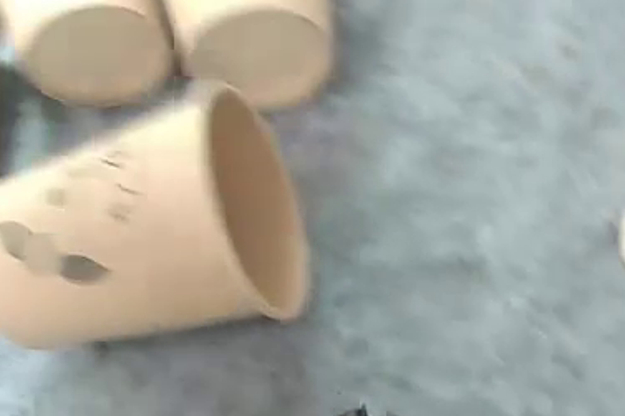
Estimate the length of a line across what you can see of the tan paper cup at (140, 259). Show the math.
Actual size ≈ 5.5 cm
Edges: (91, 146), (170, 329)
Apparent size = √((170 − 91)² + (329 − 146)²) = 199 px
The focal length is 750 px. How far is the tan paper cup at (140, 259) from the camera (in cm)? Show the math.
Depth = focal length × actual size ÷ apparent size = 750 × 5.5 ÷ 199 = 20.7 cm
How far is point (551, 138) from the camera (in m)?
0.274
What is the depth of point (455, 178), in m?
0.276
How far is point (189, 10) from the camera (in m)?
0.253
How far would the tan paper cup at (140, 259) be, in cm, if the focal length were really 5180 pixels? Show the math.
Depth = focal length × actual size ÷ apparent size = 5180 × 5.5 ÷ 199 = 143.2 cm
